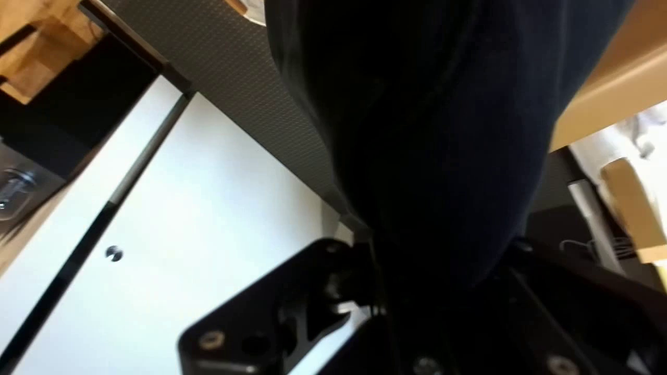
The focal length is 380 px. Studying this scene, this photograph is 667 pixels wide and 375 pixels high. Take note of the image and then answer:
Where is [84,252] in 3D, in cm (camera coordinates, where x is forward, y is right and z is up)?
(118.2, -77.6, -19.7)

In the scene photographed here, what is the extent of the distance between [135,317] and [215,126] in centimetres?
93.2

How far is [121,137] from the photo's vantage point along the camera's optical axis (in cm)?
140.6

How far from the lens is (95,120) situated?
137.4 cm

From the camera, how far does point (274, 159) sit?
6.984ft

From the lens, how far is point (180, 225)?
4.821 ft

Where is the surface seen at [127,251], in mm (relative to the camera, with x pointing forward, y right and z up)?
(1278, -695, -211)

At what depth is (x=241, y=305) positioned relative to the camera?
9.6cm

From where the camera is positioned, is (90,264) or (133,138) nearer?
(90,264)

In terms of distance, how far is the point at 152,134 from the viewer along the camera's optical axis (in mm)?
1510

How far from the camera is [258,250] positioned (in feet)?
5.824

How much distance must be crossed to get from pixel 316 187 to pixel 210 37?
1.141 m

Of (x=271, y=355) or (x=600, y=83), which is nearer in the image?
(x=271, y=355)

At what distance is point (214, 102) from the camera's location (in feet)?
6.190

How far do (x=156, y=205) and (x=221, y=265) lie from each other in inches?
13.88

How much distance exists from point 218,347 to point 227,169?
1781mm

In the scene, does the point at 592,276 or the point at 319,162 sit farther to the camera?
the point at 319,162

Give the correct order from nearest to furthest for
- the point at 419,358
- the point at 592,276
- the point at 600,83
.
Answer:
the point at 419,358 → the point at 592,276 → the point at 600,83

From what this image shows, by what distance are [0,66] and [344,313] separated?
1.666m

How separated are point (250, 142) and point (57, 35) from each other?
887 millimetres

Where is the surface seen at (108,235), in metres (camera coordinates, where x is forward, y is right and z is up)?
(1.248, -0.741, -0.154)

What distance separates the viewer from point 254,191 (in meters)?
1.896

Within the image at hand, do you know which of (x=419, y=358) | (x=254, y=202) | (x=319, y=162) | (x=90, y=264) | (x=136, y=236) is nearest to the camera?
(x=419, y=358)
